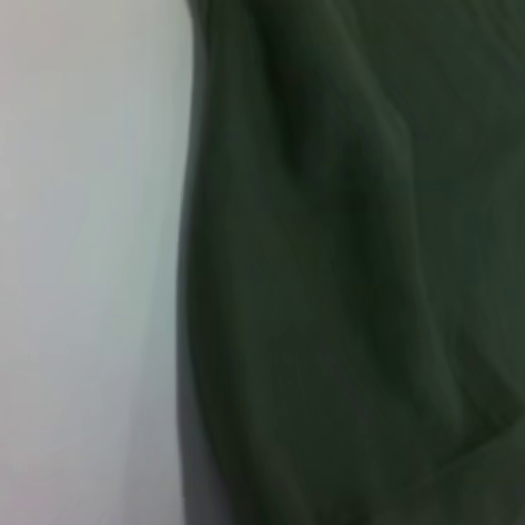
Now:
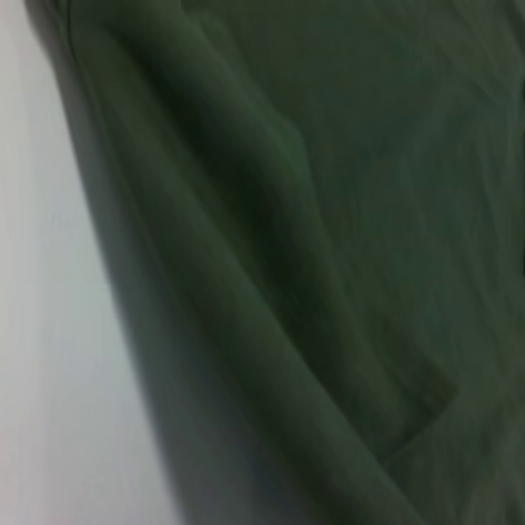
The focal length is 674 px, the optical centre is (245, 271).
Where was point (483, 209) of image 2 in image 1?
out of view
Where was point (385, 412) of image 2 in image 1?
[450, 420]
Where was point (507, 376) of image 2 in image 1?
out of view
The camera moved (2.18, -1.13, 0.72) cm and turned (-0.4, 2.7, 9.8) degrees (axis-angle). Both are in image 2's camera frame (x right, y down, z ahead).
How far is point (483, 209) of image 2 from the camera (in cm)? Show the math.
In image 1: out of view, so can't triangulate
Depth by eye ~ 36.9 cm
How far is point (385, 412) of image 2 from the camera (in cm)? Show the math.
In image 1: (450, 420)
Lens distortion: small
Without the rotation = (450, 420) rotated by (0.4, -2.7, -9.8) degrees = (437, 379)
Parallax in x = 437 - 385 = 52 px
Pixels from centre = 437 - 245 = 192 px
Depth = (focal length * move right - pixels from centre * move ahead) / parallax = (674 * 2.18 - 192 * 0.72) / 52 = (1469.32 - 138.24) / 52 = 1331.08 / 52 = 25.6 cm
